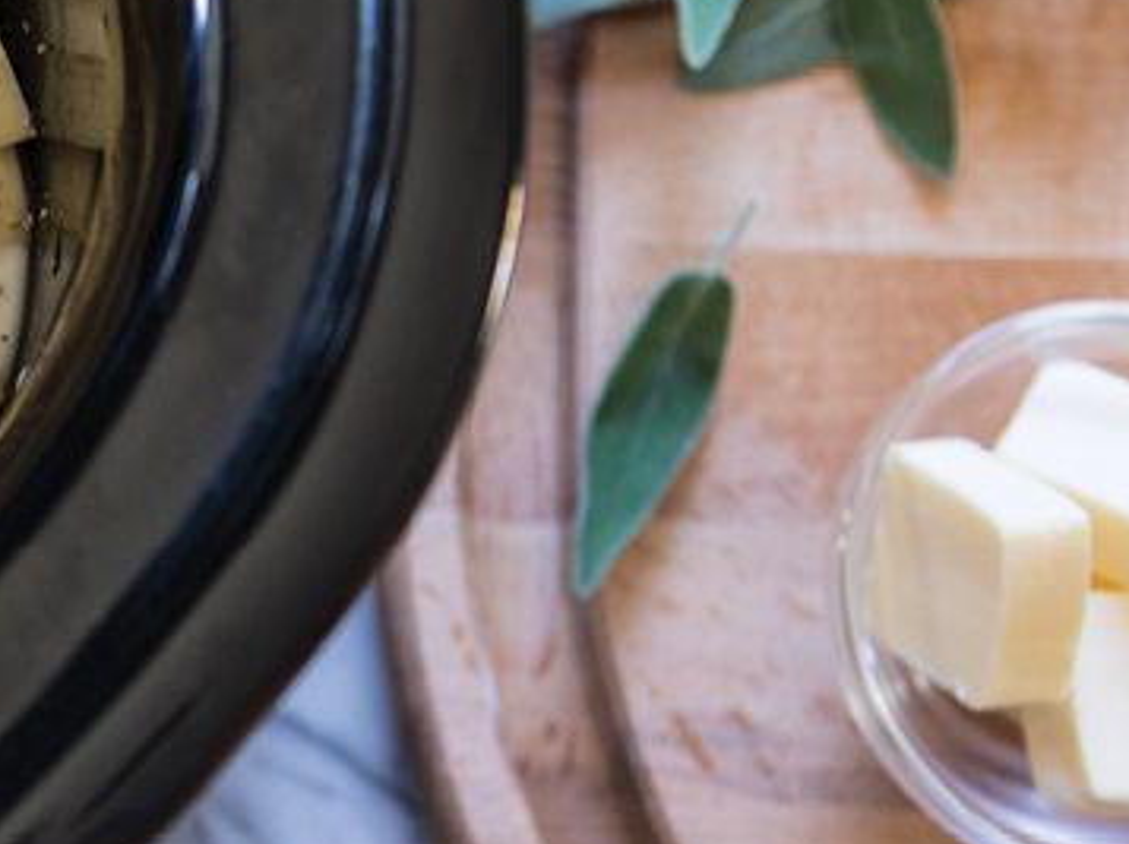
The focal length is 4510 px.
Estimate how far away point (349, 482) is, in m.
0.391
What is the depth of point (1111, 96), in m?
0.545
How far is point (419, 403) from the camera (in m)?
0.393
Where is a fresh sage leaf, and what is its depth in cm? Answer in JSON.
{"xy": [653, 412], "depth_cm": 53.0}
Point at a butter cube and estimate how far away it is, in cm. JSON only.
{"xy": [978, 573], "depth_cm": 51.0}
